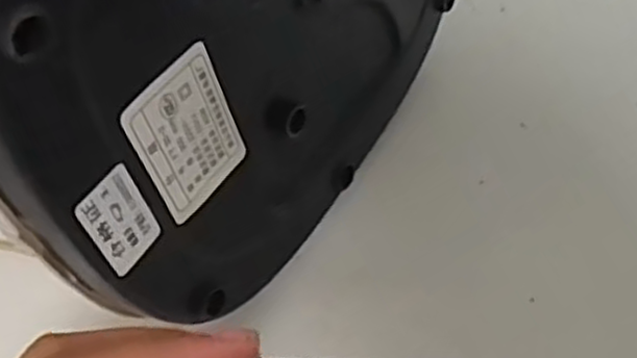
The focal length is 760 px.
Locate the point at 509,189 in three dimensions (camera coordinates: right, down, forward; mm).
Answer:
(84, 5, 330)

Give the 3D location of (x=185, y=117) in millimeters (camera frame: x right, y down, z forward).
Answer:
(-39, -18, 230)

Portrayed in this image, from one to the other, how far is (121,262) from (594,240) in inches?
7.74

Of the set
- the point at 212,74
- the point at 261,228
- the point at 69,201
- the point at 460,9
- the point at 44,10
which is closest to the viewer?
the point at 44,10

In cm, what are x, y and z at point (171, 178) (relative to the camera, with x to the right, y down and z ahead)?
(-4.4, 0.0, 23.3)

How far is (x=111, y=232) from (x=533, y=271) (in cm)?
17.3

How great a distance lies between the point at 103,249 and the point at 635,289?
0.215 m

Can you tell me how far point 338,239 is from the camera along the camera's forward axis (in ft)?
1.060

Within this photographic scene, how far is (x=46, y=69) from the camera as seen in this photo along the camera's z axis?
0.592ft

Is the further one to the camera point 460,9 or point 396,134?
point 460,9

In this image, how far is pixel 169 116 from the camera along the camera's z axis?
8.81 inches

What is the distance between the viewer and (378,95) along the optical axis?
0.328 meters

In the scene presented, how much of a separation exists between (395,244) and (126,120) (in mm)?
145

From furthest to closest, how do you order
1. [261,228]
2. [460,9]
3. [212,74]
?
[460,9], [261,228], [212,74]

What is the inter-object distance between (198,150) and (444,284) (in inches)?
4.93

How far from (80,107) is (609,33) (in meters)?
0.275

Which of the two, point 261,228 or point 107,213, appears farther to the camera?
point 261,228

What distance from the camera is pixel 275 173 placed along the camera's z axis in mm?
284

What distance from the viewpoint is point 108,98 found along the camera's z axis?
0.663ft

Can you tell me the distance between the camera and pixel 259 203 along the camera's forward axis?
0.281m

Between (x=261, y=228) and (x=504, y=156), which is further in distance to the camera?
(x=504, y=156)

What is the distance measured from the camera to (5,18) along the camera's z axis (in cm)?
16.9

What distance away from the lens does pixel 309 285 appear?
31.6 cm
